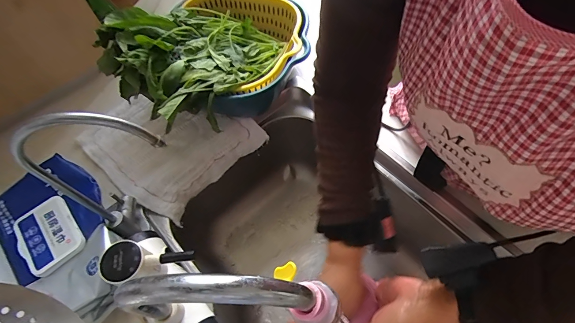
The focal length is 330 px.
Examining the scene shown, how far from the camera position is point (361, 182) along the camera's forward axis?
391 mm

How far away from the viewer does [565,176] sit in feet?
0.67

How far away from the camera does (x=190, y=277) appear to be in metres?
0.20

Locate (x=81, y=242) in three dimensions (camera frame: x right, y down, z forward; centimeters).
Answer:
(-25.5, 10.1, 41.6)

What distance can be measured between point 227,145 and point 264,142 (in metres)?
0.07

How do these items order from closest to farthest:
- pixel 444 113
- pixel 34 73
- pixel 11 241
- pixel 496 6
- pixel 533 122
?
pixel 496 6
pixel 533 122
pixel 444 113
pixel 11 241
pixel 34 73

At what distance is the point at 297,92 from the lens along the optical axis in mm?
585

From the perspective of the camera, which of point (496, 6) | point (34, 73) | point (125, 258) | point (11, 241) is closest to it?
point (496, 6)

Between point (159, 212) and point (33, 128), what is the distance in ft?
0.85

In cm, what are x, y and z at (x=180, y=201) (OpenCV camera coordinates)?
(-17.0, 6.4, 52.8)

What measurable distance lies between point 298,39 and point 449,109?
351 mm

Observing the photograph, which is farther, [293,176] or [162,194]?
[293,176]

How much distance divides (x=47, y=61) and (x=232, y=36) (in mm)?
362

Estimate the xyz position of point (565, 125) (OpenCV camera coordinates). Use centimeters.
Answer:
(14.6, -1.9, 16.7)

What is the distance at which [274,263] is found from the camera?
624mm

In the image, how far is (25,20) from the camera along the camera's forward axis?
19.82 inches

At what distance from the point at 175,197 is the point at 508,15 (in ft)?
1.58

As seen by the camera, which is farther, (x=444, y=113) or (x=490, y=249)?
(x=490, y=249)

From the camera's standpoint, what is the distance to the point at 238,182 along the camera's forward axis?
0.64 meters

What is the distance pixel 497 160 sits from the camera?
225mm

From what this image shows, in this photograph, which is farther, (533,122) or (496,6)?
(533,122)

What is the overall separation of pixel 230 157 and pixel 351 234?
0.27 m

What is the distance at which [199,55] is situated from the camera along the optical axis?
0.51 metres
